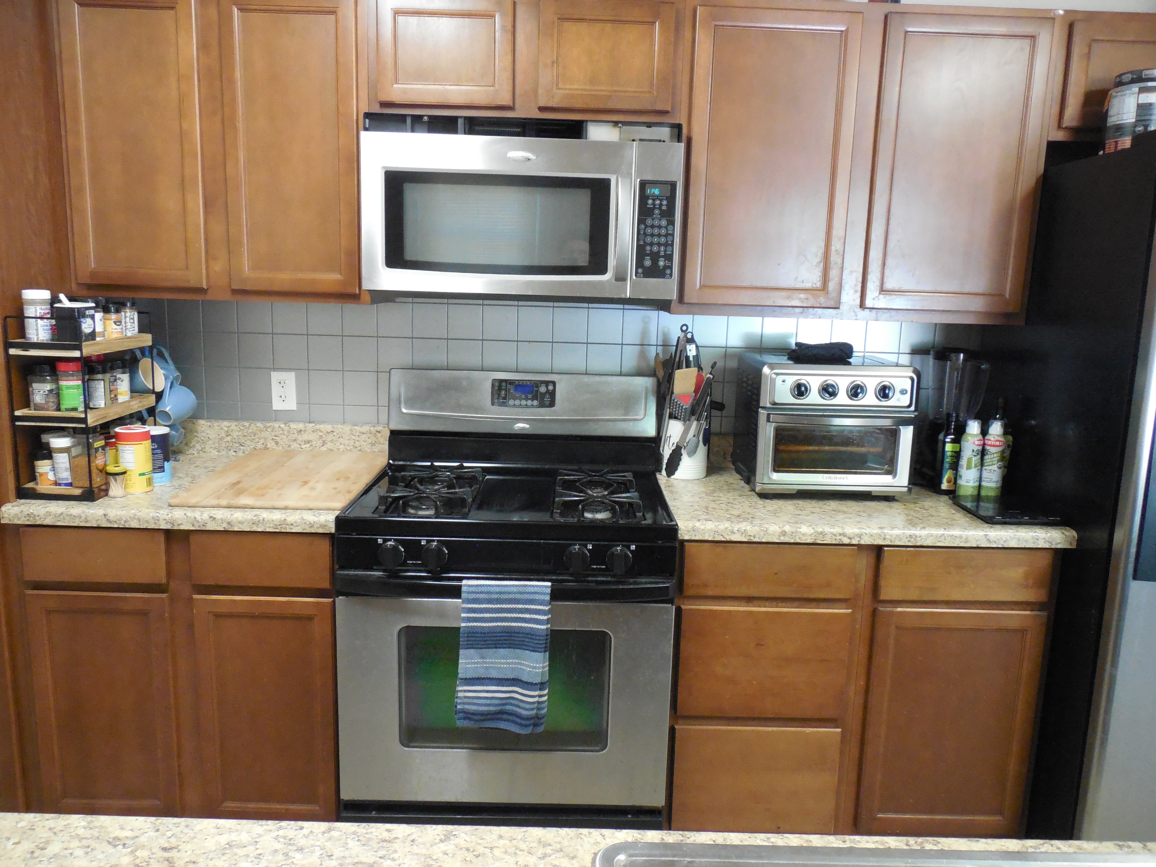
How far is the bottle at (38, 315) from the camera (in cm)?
187.5
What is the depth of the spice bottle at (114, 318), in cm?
204.3
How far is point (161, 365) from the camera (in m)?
2.278
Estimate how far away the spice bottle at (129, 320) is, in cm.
210.8
